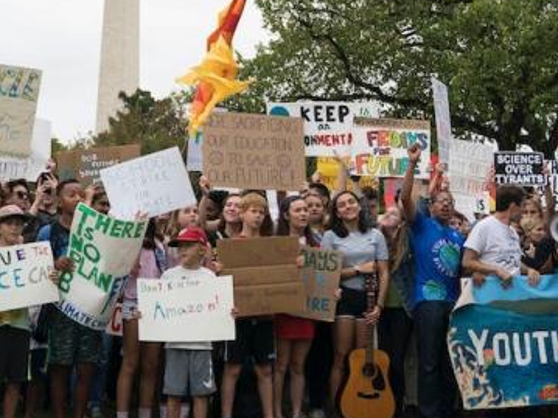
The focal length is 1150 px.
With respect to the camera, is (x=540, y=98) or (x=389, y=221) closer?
(x=389, y=221)

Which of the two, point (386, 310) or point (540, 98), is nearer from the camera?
point (386, 310)

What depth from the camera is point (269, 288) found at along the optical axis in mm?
9263

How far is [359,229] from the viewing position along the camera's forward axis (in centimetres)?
1005

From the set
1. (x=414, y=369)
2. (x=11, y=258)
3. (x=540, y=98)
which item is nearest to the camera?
(x=11, y=258)

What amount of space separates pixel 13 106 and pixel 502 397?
478 cm

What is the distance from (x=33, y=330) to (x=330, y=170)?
865cm

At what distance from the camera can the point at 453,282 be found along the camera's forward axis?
1001 cm

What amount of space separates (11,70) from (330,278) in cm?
322

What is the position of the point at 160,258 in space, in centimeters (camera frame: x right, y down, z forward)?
(-99, 42, 962)

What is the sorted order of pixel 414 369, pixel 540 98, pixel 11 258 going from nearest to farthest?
1. pixel 11 258
2. pixel 414 369
3. pixel 540 98

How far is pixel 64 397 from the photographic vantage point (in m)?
9.15

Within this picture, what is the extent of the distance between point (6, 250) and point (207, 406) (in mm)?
2028

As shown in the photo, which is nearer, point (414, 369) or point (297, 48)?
point (414, 369)

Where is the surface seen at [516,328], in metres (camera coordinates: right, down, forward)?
(2.00, 1.00, 9.83)

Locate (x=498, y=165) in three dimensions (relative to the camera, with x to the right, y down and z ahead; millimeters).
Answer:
(3033, -610, 16074)

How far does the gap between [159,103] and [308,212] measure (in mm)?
40190

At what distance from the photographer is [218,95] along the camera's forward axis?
36.2 ft

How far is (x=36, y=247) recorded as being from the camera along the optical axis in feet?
28.8

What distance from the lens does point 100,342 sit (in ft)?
30.0

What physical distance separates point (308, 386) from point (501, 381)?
1696 millimetres

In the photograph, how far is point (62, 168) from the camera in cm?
1365

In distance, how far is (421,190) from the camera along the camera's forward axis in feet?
50.9
